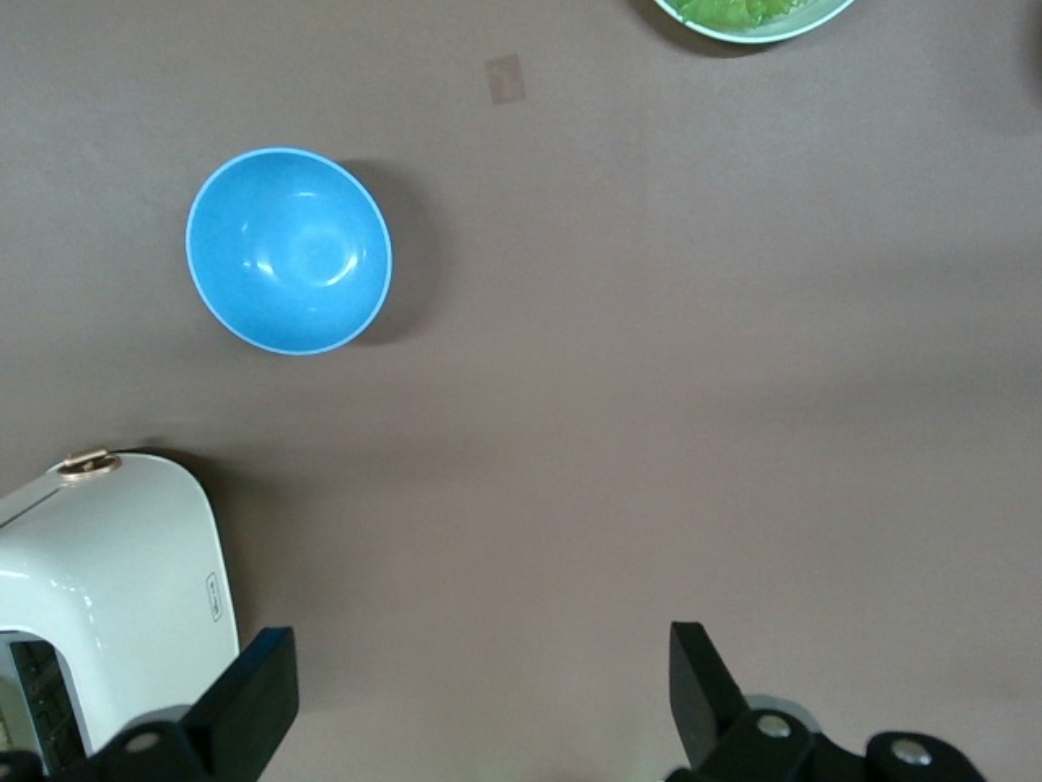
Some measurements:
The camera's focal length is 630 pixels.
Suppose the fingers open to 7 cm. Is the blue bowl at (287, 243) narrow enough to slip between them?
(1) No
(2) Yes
1
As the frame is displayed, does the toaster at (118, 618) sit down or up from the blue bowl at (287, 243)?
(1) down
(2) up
1
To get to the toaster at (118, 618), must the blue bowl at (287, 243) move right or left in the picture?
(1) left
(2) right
1
